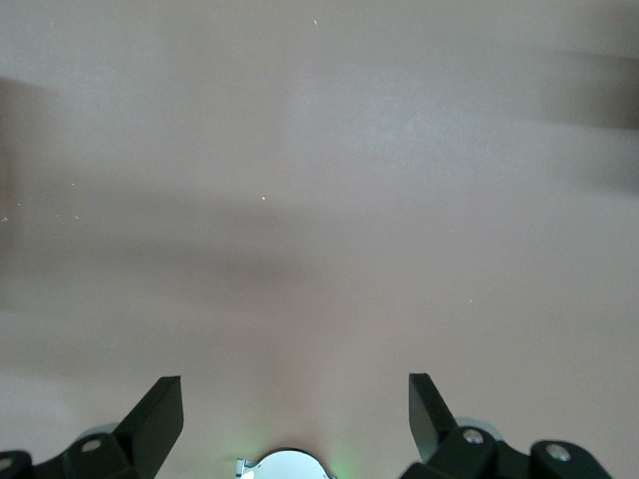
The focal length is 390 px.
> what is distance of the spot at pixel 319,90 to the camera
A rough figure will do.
59 cm
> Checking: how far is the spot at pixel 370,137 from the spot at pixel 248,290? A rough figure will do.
32 cm
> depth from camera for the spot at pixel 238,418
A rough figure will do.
72 cm
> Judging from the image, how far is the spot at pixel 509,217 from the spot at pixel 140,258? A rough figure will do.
62 cm
